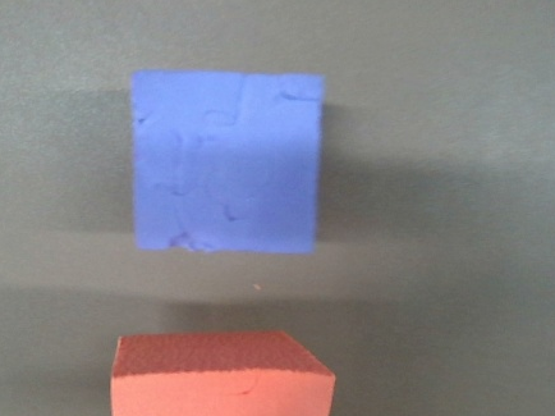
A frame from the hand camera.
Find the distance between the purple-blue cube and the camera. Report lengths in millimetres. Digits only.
162
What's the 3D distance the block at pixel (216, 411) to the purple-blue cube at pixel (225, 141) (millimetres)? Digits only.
85
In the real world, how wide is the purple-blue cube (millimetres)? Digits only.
61
